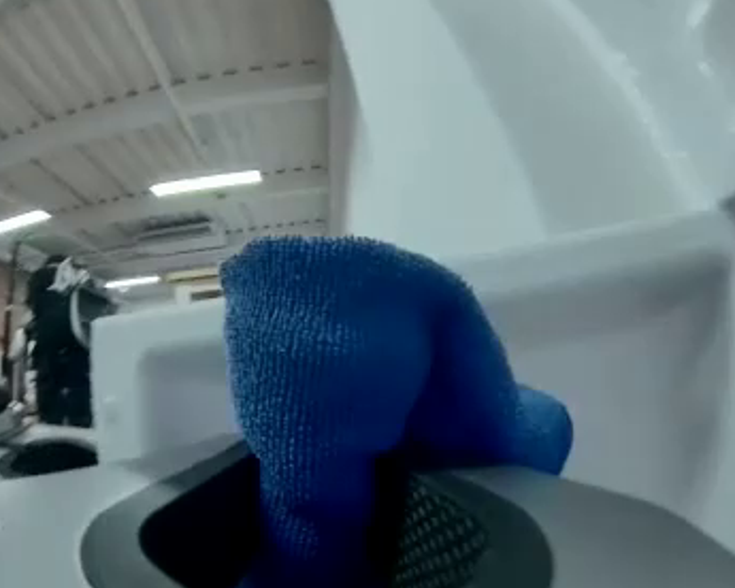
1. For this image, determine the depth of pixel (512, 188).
~31 cm
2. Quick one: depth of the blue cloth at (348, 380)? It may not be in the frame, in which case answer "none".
~8 cm
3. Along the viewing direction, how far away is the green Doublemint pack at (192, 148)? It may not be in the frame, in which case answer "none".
none
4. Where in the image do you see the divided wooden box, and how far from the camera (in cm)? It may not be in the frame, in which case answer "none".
none
